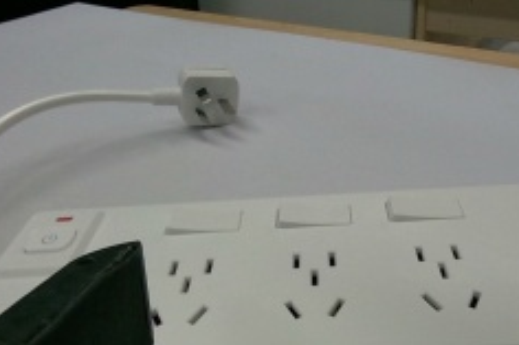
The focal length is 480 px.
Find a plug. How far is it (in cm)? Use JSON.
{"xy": [207, 104], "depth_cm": 29.9}
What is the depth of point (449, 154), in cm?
27.1
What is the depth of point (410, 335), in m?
0.143
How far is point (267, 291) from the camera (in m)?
0.159
